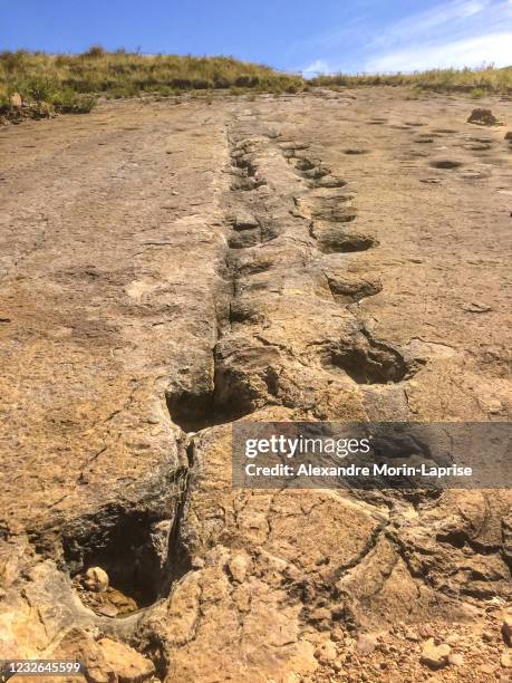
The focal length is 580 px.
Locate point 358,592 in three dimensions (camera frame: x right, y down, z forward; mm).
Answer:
(205, 501, 1165)

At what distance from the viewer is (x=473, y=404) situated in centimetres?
163

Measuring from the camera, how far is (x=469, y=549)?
126cm

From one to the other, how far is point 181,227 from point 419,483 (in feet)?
6.00

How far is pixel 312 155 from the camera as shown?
421cm

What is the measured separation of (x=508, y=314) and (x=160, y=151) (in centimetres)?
301

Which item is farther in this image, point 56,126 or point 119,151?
point 56,126

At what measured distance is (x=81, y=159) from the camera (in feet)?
13.3

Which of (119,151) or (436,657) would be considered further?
(119,151)

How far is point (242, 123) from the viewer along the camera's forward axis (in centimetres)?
550

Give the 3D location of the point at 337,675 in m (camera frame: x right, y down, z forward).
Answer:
(0.14, 0.59, 1.03)

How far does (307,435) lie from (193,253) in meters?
1.26

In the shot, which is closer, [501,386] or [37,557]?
[37,557]

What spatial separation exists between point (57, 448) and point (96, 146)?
3.50 meters

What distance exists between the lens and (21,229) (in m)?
2.77

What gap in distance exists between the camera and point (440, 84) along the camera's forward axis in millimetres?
8656

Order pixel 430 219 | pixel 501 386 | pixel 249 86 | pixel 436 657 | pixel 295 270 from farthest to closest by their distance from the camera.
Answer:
pixel 249 86 > pixel 430 219 > pixel 295 270 > pixel 501 386 > pixel 436 657

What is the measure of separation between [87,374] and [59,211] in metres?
1.57

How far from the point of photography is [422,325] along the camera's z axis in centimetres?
201

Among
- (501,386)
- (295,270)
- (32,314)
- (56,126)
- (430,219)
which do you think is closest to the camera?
(501,386)

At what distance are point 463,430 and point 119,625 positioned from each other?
97 centimetres

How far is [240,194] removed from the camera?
3.42m

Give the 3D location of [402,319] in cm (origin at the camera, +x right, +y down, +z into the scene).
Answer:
(52, -8, 206)
